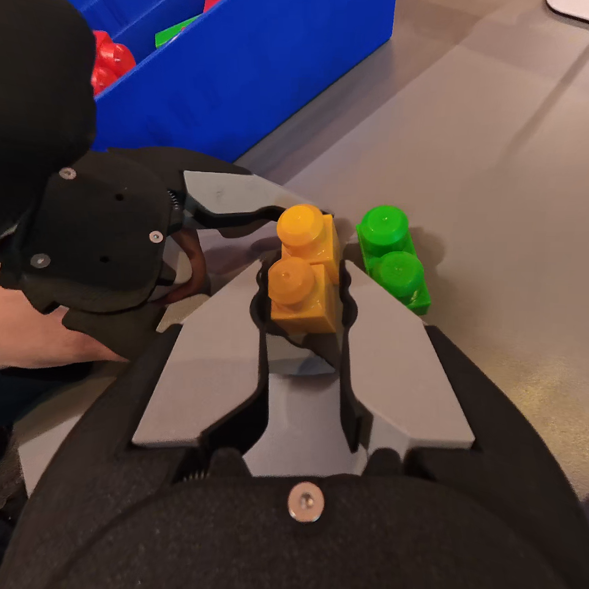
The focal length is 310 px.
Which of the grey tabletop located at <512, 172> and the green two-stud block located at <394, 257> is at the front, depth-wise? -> The green two-stud block
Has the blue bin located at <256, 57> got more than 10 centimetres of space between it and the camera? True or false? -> True
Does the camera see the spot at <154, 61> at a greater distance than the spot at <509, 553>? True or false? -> True
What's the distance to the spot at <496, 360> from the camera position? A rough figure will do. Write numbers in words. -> Seventeen centimetres
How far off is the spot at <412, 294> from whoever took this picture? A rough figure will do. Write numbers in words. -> Sixteen centimetres
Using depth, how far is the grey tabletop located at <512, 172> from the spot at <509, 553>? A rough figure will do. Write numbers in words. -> Twenty-three centimetres
